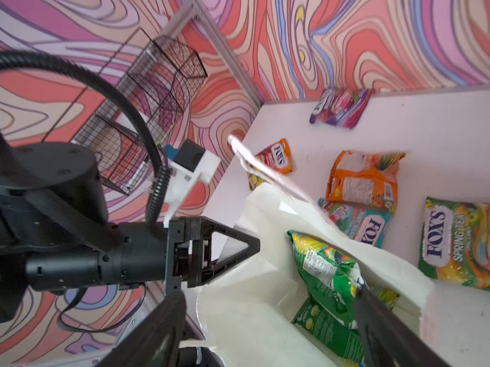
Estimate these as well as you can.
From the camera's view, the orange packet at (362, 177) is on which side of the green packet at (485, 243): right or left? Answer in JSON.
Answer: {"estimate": "left"}
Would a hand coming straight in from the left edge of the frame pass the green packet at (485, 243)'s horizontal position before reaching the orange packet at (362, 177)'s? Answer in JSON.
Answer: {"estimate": "no"}
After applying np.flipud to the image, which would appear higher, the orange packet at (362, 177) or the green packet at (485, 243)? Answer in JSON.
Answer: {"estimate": "the green packet"}
